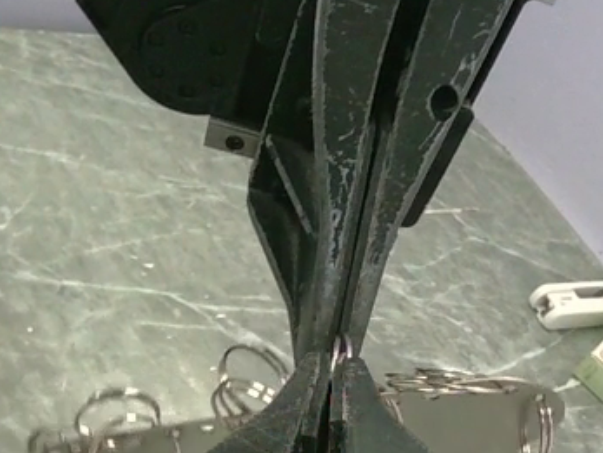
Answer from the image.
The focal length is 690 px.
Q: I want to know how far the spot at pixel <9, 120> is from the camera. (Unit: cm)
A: 59.5 cm.
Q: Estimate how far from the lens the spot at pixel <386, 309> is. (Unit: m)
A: 0.576 m.
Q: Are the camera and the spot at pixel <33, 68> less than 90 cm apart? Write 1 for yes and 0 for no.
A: 1
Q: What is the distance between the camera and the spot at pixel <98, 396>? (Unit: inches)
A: 17.2 in.
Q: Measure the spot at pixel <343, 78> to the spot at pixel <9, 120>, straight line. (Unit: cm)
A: 49.1 cm.
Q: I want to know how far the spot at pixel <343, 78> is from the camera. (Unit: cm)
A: 17.6 cm.
